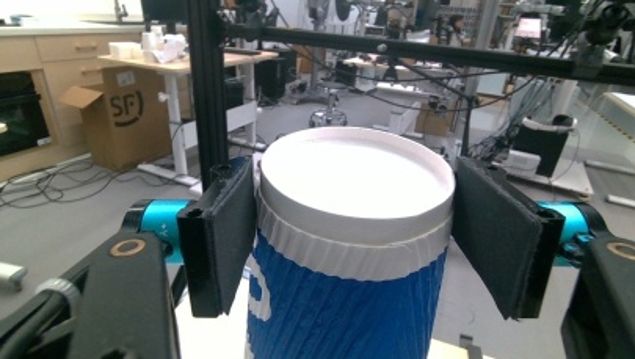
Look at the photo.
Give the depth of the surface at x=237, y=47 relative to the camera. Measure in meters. roughly 2.585 meters
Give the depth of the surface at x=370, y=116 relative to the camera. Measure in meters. roughly 3.773 meters
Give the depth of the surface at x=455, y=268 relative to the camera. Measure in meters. roughly 1.588 meters
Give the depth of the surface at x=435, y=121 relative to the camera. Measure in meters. roughly 3.213 meters
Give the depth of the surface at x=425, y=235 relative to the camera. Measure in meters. roughly 0.082 meters
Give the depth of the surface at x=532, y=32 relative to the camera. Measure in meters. roughly 4.860 meters
